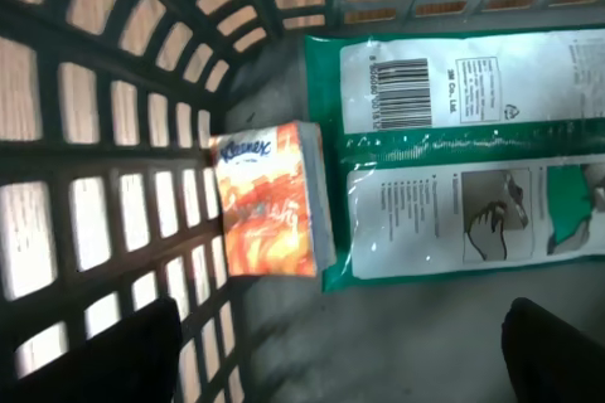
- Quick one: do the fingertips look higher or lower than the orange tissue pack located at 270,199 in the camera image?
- In the camera image, the fingertips appear lower than the orange tissue pack located at 270,199.
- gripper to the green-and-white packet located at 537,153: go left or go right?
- Right, judging by the image.
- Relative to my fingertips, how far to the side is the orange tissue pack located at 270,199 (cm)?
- From here, 3.2 centimetres to the left.
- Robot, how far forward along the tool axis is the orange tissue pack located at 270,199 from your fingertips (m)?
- 0.101 metres from the fingertips.
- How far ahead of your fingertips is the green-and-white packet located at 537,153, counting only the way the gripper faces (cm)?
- About 13.8 centimetres along the axis.
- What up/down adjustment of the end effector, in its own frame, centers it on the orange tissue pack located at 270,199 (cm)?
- Shift 2.4 centimetres down.
